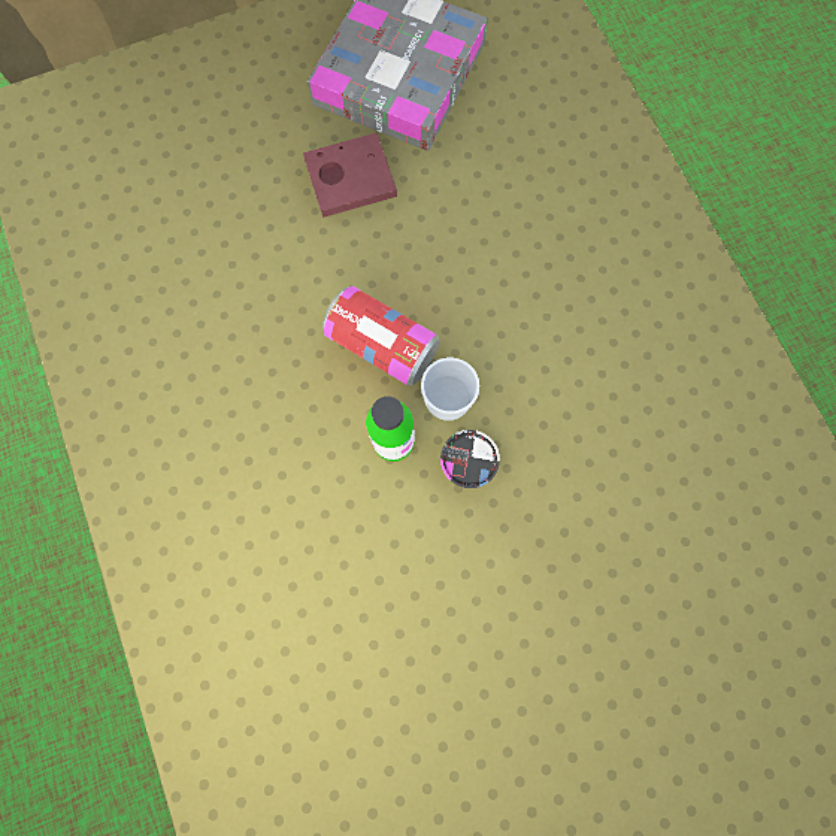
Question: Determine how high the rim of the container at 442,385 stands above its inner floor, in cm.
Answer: 5

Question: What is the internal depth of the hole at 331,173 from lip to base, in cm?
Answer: 1

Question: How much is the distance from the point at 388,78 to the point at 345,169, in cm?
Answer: 13

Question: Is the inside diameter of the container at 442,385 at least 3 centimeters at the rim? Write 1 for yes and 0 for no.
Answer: 1

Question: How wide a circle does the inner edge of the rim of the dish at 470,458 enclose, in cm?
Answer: 6

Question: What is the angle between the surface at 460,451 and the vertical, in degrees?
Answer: 89

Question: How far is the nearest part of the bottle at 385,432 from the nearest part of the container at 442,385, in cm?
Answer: 3

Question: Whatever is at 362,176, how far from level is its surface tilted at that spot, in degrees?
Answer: 0

